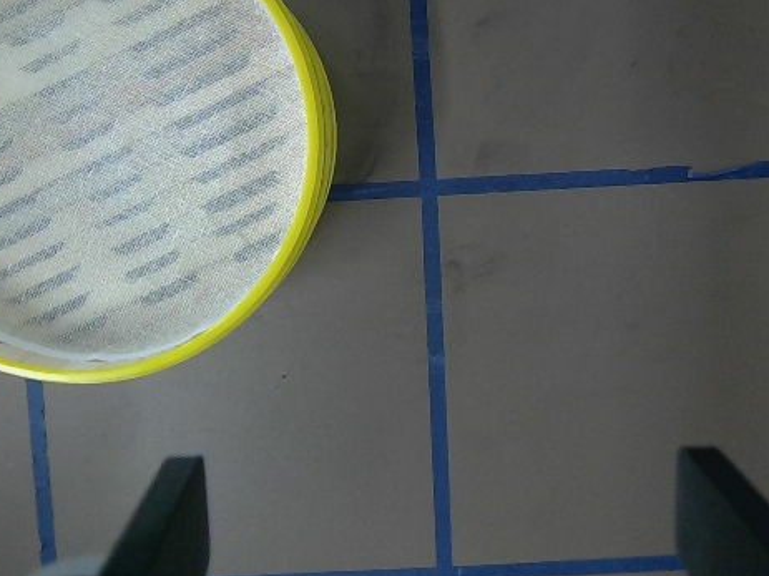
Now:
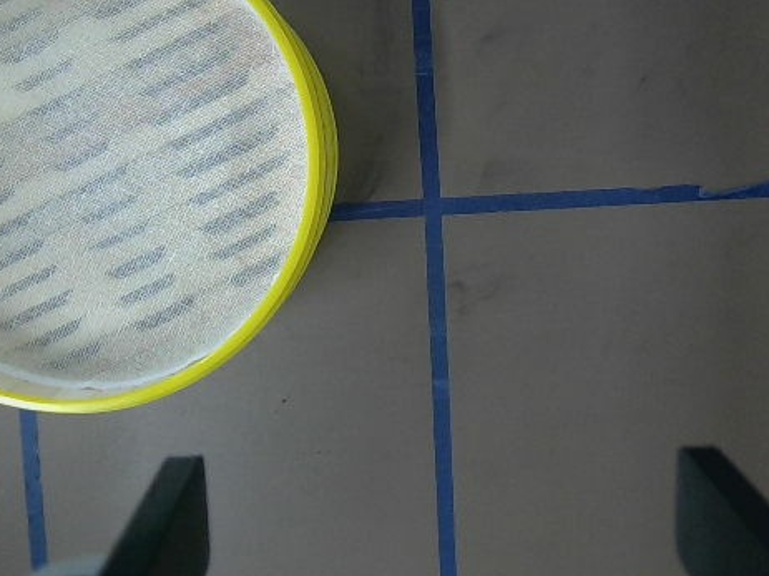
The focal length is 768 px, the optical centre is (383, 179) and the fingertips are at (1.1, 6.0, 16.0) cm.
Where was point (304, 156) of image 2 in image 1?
[304, 136]
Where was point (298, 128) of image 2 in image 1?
[297, 109]
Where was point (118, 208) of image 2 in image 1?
[124, 186]
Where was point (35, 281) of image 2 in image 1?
[44, 257]
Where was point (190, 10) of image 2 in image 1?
out of view
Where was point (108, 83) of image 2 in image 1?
[113, 65]
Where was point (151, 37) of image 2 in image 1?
[155, 20]
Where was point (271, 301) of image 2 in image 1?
[272, 276]
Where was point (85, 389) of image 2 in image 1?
[92, 361]
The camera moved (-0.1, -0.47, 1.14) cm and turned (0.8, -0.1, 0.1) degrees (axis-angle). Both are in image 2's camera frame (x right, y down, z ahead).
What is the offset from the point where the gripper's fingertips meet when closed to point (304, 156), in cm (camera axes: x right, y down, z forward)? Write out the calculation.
Same point in image 1: (304, 136)
Lens distortion: small
Without the rotation = (304, 136) rotated by (-0.8, 0.1, -0.1) degrees = (305, 147)
Shift in y = 147 − 156 = -9 px, too small to triangulate
Depth by eye ≈ 35.4 cm
Right of the camera = (x − centre x) × depth / focal length = (304 − 383) × 35.4 / 768 = -3.6 cm
Down from the camera = (y − centre y) × depth / focal length = (156 − 179) × 35.4 / 768 = -1.1 cm
From the fingertips = (right, down, depth) − fingertips = (-3.6, -1.1, 35.4) − (1.1, 6.0, 16.0) = (-4.7, -7.1, 19.4) cm
Between the fingers? no
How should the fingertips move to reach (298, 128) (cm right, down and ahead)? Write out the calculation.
Same point in image 1: (297, 109)
Lens distortion: small
Without the rotation = (297, 109) rotated by (-0.8, 0.1, -0.1) degrees = (298, 120)
Shift in y = 120 − 128 = -8 px, too small to triangulate
Depth by eye ≈ 35.3 cm
Right of the camera = (x − centre x) × depth / focal length = (298 − 383) × 35.3 / 768 = -3.9 cm
Down from the camera = (y − centre y) × depth / focal length = (128 − 179) × 35.3 / 768 = -2.3 cm
From the fingertips = (right, down, depth) − fingertips = (-3.9, -2.3, 35.3) − (1.1, 6.0, 16.0) = (-5.0, -8.3, 19.3) cm
Between the fingers? no
